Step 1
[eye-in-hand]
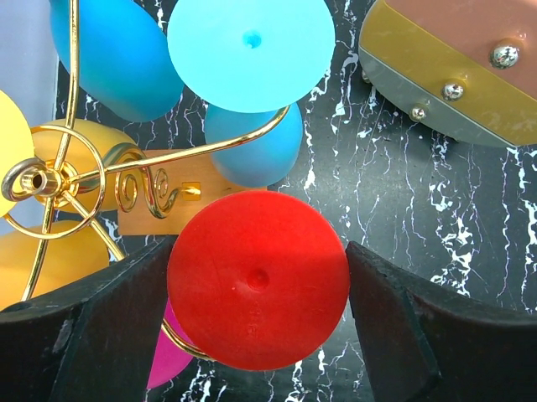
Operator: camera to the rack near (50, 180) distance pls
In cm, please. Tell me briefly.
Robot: Looks like 15.2 cm.
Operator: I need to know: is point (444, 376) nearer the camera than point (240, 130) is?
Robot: yes
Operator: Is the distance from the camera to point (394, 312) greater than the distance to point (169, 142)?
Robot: no
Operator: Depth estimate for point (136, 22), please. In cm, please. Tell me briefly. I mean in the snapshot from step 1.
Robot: Somewhere near 22.5 cm.
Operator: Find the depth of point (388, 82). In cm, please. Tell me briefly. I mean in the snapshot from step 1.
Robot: 40.4 cm from the camera.
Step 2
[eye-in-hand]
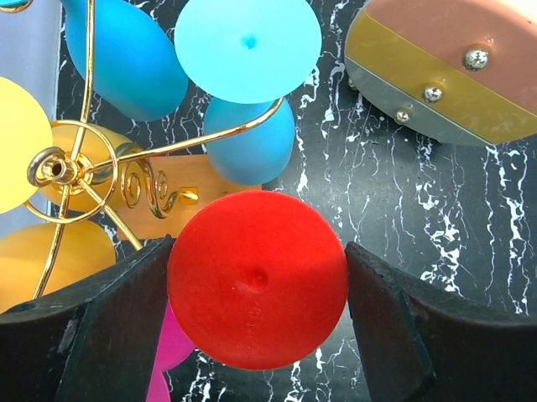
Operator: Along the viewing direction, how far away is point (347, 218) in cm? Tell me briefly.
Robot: About 48.8 cm from the camera.
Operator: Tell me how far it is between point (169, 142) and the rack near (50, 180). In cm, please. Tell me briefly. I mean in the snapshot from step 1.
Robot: I get 33.9 cm.
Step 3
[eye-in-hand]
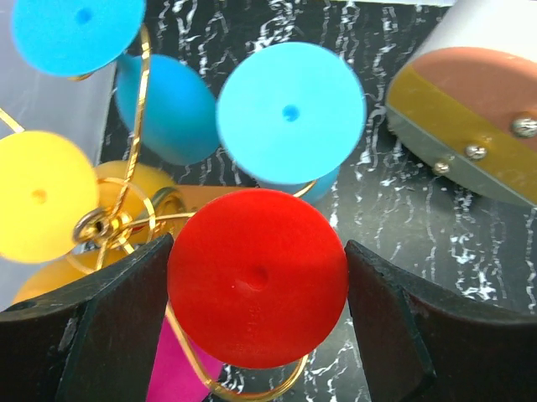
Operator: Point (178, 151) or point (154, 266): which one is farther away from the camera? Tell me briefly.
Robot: Point (178, 151), by depth.
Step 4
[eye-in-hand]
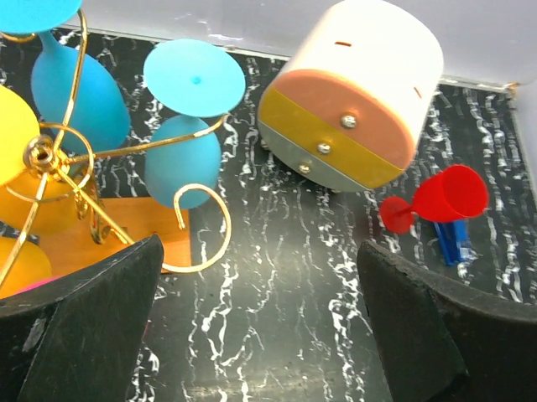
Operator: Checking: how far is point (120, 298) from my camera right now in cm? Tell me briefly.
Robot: Around 10.7 cm.
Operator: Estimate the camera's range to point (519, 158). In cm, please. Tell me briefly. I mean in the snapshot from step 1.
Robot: Roughly 46.1 cm.
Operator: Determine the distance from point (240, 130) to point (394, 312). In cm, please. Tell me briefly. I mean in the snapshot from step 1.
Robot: Around 16.0 cm, point to point.
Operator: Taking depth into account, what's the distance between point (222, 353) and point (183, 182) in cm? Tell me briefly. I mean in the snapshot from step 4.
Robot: Straight line: 30.4 cm.
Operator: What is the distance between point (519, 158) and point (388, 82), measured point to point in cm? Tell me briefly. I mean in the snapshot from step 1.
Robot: It's about 23.3 cm.
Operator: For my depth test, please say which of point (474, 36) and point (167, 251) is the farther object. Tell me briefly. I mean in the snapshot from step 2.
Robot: Point (474, 36).
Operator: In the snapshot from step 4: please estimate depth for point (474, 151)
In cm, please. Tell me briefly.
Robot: Looks like 74.1 cm.
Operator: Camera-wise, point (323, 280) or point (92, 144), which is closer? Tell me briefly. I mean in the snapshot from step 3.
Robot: Point (323, 280).
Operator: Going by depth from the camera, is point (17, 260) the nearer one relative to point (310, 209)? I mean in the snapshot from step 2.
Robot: no
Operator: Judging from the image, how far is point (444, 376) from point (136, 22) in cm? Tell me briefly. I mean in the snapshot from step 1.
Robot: I'd say 25.8 cm.
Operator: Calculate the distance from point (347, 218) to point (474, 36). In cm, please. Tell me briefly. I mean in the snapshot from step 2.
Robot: My estimate is 27.4 cm.
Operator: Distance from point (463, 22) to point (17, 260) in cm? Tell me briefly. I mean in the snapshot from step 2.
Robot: Close to 39.1 cm.
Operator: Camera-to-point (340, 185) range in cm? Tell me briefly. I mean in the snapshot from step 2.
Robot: About 49.0 cm.
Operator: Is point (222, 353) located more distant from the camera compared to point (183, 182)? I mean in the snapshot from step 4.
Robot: yes
